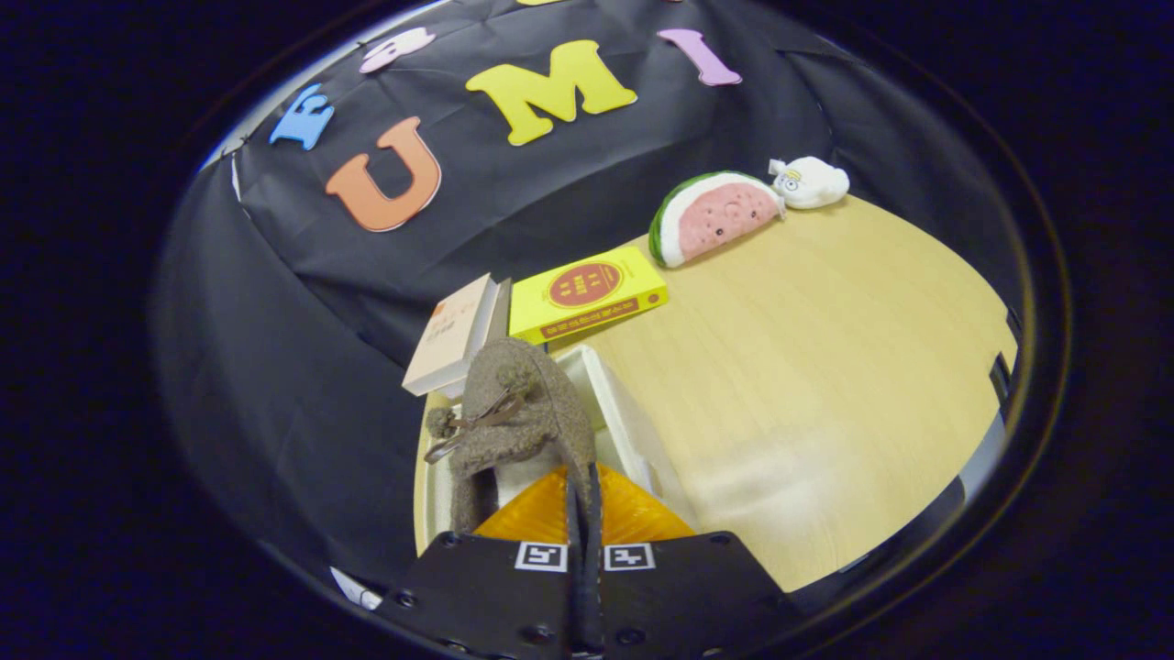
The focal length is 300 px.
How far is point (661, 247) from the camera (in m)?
0.507
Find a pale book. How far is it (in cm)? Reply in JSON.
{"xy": [454, 335], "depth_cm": 47.8}
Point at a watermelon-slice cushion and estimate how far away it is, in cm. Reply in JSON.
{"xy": [715, 218], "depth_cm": 46.1}
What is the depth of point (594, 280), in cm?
50.8
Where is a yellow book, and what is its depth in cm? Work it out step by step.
Pixel: (587, 292)
Endpoints: (510, 317), (657, 271)
Apparent span = sqrt((657 - 510)^2 + (317 - 271)^2) = 154 px
Actual span ≈ 27.0 cm
Depth = focal length * actual span / apparent span = 300 * 27.0 / 154 = 52.6 cm
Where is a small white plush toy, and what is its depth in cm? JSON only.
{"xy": [810, 181], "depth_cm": 41.4}
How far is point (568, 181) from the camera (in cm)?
64.2
